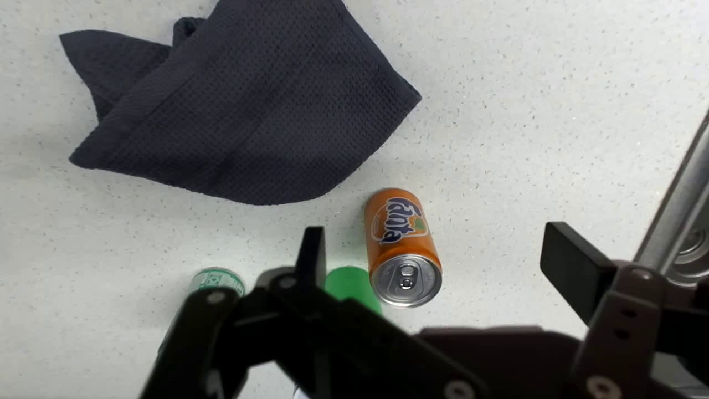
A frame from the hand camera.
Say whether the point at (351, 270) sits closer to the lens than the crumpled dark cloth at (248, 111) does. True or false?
false
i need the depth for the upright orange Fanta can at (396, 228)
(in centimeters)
32.8 cm
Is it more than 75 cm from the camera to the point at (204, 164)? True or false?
false
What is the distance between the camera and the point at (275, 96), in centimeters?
30.1 cm
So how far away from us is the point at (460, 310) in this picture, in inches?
18.3 in
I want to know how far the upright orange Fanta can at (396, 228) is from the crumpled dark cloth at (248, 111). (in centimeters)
14.5 cm
